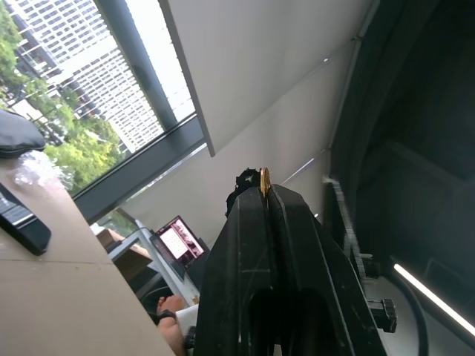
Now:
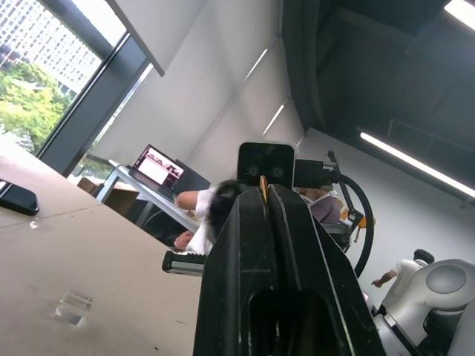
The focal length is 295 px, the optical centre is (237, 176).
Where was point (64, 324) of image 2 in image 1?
out of view
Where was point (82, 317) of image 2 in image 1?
out of view
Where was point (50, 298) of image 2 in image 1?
out of view
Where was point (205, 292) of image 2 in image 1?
on the gripper
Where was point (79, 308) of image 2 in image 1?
out of view
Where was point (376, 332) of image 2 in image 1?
on the gripper
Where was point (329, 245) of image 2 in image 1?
on the gripper
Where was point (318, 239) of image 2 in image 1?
on the gripper
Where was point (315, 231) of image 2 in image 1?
on the gripper
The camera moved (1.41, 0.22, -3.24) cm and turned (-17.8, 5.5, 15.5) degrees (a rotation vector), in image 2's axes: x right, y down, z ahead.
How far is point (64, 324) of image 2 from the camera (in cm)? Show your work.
Match in image 1: out of view, so can't triangulate
Estimated depth ≈ 24.9 cm
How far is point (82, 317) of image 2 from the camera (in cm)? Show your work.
Match in image 1: out of view, so can't triangulate
Estimated depth ≈ 27.0 cm
